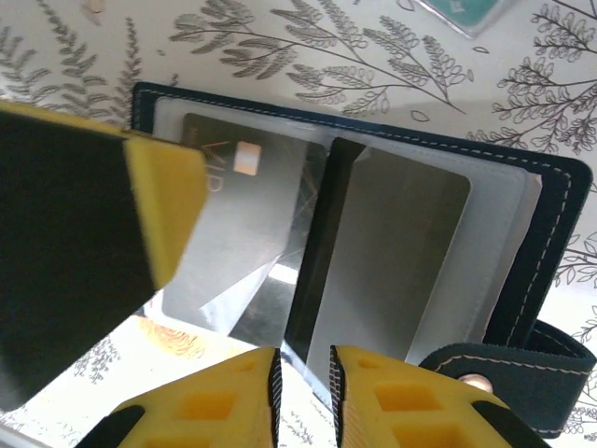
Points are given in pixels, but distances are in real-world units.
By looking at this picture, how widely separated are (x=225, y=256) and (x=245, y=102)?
0.195 feet

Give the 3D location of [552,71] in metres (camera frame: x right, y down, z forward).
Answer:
(0.080, -0.048, 0.114)

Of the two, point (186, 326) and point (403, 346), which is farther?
point (186, 326)

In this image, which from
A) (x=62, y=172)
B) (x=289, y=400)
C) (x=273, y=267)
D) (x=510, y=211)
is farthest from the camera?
(x=289, y=400)

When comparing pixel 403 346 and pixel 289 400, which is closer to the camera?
pixel 403 346

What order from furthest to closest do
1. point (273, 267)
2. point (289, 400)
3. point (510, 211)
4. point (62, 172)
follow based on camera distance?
point (289, 400), point (273, 267), point (510, 211), point (62, 172)

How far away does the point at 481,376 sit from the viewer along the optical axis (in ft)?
0.264

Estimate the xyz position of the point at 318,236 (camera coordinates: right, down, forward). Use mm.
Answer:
(6, 5, 134)

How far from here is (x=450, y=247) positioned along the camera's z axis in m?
0.123

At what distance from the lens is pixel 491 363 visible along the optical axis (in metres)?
0.080

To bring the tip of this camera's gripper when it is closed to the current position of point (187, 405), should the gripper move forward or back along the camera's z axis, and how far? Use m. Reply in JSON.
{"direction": "back", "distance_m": 0.025}

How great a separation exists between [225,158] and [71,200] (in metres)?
0.070

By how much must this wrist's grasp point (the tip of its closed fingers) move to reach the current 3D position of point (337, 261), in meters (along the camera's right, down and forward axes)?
(0.012, -0.022, 0.042)

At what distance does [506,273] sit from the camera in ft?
0.389

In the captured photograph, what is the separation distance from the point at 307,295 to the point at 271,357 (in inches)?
2.32

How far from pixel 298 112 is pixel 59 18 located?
0.354 feet

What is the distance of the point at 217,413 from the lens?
7.3 cm

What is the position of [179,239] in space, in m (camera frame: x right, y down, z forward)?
(-0.030, 0.004, 0.089)

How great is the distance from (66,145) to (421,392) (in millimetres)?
79

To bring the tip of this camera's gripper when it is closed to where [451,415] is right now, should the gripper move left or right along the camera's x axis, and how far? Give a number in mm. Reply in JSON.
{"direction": "right", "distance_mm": 23}

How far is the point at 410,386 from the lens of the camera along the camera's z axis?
0.232 ft

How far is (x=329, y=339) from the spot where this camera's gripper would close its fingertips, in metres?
0.053

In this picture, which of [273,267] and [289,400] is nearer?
[273,267]

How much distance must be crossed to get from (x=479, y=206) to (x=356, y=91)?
57mm

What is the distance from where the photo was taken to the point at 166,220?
0.268 feet

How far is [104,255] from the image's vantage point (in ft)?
0.237

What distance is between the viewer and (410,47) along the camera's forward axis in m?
0.122
